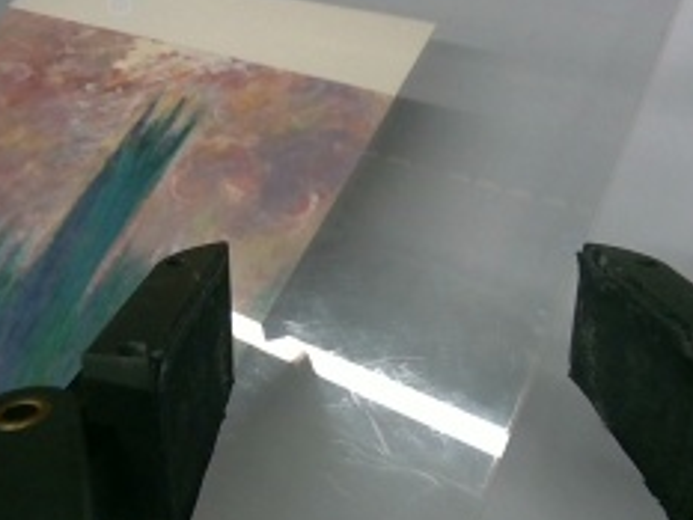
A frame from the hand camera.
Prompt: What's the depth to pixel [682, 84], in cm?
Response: Depth: 14.7 cm.

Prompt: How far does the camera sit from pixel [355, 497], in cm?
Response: It's 14.1 cm away.

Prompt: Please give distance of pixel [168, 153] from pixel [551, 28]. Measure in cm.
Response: Estimated: 10.1 cm.

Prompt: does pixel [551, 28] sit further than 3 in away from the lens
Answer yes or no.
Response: yes

